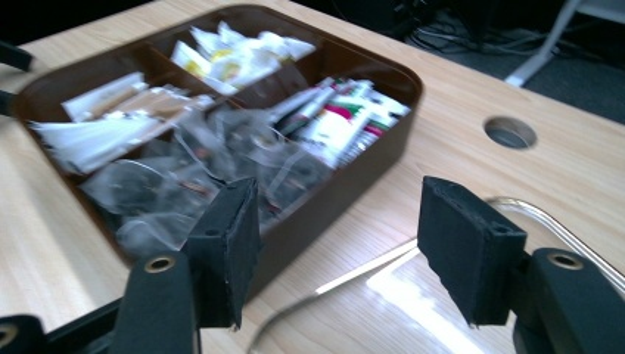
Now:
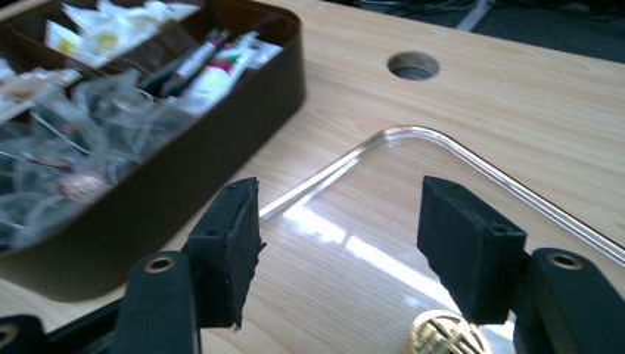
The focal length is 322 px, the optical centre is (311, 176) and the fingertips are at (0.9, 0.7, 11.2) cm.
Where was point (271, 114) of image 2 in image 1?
[381, 165]
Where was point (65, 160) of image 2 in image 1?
[201, 184]
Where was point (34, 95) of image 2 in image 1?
[176, 116]
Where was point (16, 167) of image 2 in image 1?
[163, 185]
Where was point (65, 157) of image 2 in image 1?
[200, 180]
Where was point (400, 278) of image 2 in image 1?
out of view
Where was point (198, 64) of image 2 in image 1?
[319, 107]
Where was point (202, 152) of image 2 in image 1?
[328, 199]
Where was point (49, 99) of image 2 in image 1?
[190, 123]
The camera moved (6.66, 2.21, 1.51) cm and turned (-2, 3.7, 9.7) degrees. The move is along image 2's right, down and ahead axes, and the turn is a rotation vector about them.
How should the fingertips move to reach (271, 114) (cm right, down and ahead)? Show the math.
Match in image 1: (381, 165)
Lens distortion: small
With the camera's turn undone = (381, 165) rotated by (2, -3.7, -9.7) degrees = (356, 144)
Parallax in x = 356 - 271 = 85 px
Pixels from centre = 356 - 311 = 45 px
Depth = (focal length × move right - pixels from centre × move ahead) / parallax = (322 × 6.66 - 45 × 1.51) / 85 = (2144.52 - 67.95) / 85 = 2076.57 / 85 = 24.4 cm
Right of the camera = (x - centre x) × depth / focal length = (271 - 311) × 24.4 / 322 = -3.0 cm
Down from the camera = (y - centre y) × depth / focal length = (114 - 176) × 24.4 / 322 = -4.7 cm
From the fingertips = (right, down, depth) - fingertips = (-3.0, -4.7, 24.4) - (0.9, 0.7, 11.2) = (-3.9, -5.4, 13.2) cm
Between the fingers? no
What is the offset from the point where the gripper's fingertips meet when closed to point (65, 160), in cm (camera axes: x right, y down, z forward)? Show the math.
Match in image 1: (201, 184)
Lens distortion: small
With the camera's turn undone = (201, 184) rotated by (2, -3.7, -9.7) degrees = (180, 193)
Parallax in x = 180 - 65 = 115 px
Pixels from centre = 180 - 311 = -131 px
Depth = (focal length × move right - pixels from centre × move ahead) / parallax = (322 × 6.66 - (-131) × 1.51) / 115 = (2144.52 - (-197.81)) / 115 = 2342.33 / 115 = 20.4 cm
Right of the camera ≈ -15.8 cm
Down from the camera ≈ -1.1 cm
From the fingertips = (right, down, depth) - fingertips = (-15.8, -1.1, 20.4) - (0.9, 0.7, 11.2) = (-16.7, -1.8, 9.2) cm
Between the fingers? no
